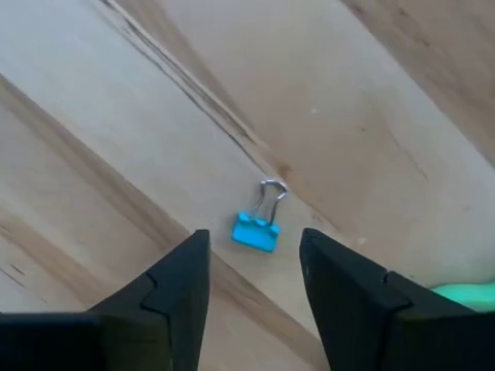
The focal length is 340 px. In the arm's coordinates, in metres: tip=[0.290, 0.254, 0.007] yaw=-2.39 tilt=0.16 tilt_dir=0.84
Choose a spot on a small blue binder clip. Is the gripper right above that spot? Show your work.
Small blue binder clip: at (256, 232)
Spot straight below the gripper: (265, 223)
Offset right in the image ≈ -0.003 m
Offset up in the image ≈ -0.004 m
Image right, in the arm's axes = (cos(yaw), sin(yaw)) = (cos(-2.39), sin(-2.39)) = (-0.731, -0.683)
Image up, in the arm's axes = (-sin(yaw), cos(yaw)) = (0.683, -0.731)
Move = offset right × image right + offset up × image up = -0.003 × (-0.731, -0.683) + (-0.004) × (0.683, -0.731) = (-0.001, 0.005) m
Goal = tip + move = (0.290, 0.254) + (-0.001, 0.005) = (0.289, 0.259) m
Distance to move = √((-0.001)² + 0.005²) = 0.005 m
Lined up (within 0.02 m)? 0.005 < 0.02, so yes
